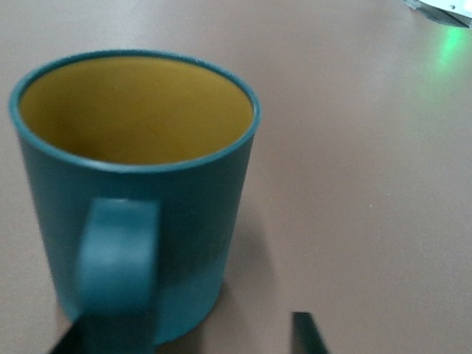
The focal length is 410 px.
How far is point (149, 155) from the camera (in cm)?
18.3
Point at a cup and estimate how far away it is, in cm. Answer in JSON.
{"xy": [137, 137], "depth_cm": 17.8}
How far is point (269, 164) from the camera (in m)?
0.280
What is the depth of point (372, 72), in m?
0.453
